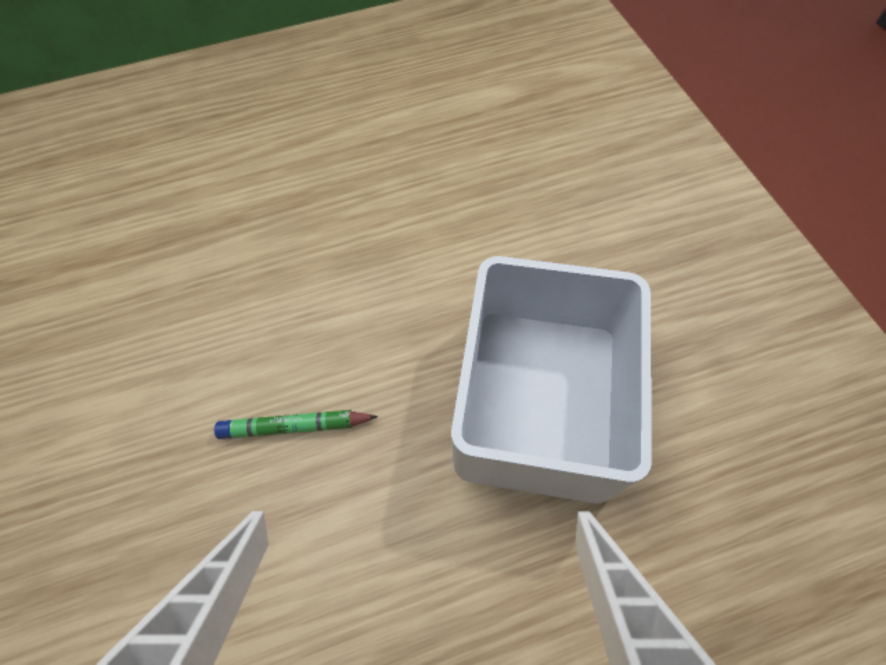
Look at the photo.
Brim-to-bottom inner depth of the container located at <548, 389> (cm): 7.4 centimeters
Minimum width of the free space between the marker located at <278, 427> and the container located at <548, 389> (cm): 6.1 centimeters
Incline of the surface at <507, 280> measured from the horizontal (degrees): 90°
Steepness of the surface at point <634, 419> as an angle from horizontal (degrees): 89°
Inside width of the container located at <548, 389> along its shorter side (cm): 10.4 centimeters
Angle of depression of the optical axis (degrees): 63°
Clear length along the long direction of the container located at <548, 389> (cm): 13.0 centimeters
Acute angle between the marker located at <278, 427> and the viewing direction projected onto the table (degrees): 89°
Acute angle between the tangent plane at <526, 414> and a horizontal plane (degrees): 0°
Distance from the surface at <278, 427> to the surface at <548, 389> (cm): 20.4 centimeters
